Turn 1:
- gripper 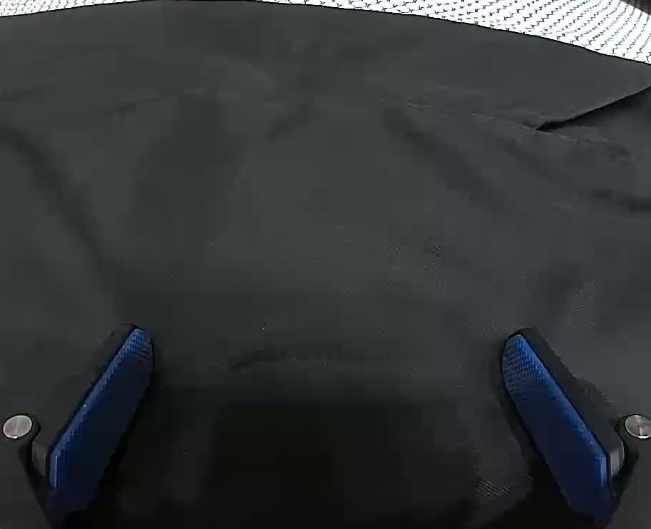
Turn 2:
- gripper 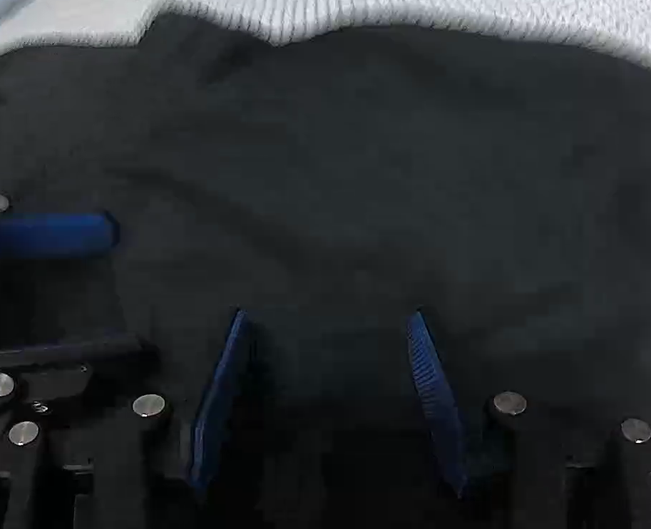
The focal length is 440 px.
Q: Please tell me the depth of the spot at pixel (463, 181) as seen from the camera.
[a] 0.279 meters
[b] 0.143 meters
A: [b] 0.143 meters
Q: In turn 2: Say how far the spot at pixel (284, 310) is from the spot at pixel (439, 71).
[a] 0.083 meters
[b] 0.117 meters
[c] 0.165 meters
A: [b] 0.117 meters
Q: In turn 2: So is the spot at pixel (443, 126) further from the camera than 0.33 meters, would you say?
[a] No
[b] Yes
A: [a] No
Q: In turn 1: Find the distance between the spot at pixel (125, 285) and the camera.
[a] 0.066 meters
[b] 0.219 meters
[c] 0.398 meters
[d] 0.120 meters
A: [d] 0.120 meters
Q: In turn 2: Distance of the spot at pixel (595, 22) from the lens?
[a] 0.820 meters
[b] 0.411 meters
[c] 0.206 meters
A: [c] 0.206 meters
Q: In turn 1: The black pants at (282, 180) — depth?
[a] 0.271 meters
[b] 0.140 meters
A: [b] 0.140 meters
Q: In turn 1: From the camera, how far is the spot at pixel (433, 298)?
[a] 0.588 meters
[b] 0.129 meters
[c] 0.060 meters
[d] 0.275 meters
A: [b] 0.129 meters
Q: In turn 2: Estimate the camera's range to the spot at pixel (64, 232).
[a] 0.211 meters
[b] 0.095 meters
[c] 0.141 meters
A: [c] 0.141 meters
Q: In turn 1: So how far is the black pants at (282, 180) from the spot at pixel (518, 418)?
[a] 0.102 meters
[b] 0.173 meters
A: [a] 0.102 meters
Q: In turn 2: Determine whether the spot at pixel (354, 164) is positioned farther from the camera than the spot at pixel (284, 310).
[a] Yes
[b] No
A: [a] Yes
